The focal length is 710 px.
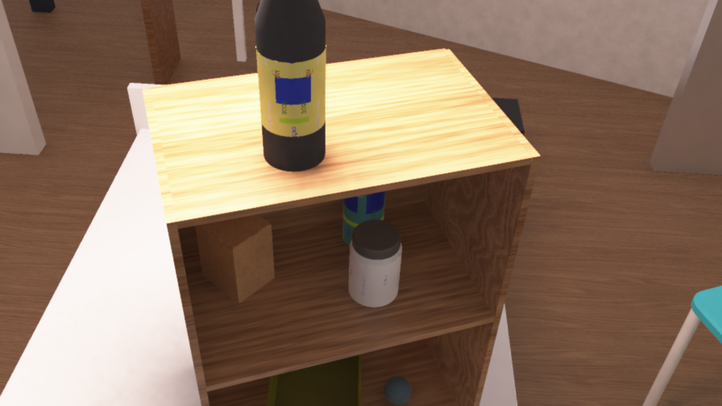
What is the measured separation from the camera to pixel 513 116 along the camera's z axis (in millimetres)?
2160

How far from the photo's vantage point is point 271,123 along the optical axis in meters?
0.637

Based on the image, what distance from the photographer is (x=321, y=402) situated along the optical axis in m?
1.025

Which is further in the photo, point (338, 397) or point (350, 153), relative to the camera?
point (338, 397)

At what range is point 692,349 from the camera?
2.041 m

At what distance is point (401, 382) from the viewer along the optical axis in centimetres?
101.3

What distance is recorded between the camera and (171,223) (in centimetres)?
60.7

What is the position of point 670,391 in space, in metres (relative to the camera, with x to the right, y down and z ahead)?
(0.839, 0.513, 1.926)

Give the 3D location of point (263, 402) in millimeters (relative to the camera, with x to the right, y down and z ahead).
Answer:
(-140, 288, 1025)

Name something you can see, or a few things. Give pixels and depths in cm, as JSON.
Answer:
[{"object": "ball", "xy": [397, 390], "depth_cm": 100.6}, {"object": "box", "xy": [237, 254], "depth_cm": 80.5}, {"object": "jar", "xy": [375, 263], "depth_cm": 80.3}]

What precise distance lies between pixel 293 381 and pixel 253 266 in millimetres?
285

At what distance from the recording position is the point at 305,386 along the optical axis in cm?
104.5

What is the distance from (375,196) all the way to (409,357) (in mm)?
340

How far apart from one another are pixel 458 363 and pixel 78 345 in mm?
584

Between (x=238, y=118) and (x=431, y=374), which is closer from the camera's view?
(x=238, y=118)

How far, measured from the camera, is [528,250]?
233.3 cm

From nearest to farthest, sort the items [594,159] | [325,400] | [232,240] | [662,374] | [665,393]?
[232,240] → [325,400] → [662,374] → [665,393] → [594,159]

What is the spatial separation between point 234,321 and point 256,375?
0.270 feet
